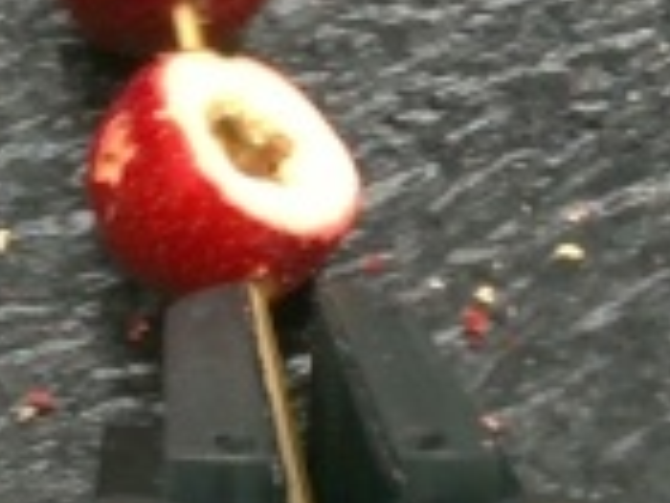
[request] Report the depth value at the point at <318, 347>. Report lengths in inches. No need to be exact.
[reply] 4 inches from the camera.
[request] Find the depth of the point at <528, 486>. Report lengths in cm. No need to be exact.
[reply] 11 centimetres, roughly.
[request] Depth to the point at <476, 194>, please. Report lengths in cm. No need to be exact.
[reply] Maybe 14 centimetres.
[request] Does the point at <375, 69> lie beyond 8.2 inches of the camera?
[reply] No.
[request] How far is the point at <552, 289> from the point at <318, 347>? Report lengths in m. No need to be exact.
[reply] Around 0.04 metres.
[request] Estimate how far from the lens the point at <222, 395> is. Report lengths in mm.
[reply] Looks like 82 millimetres.
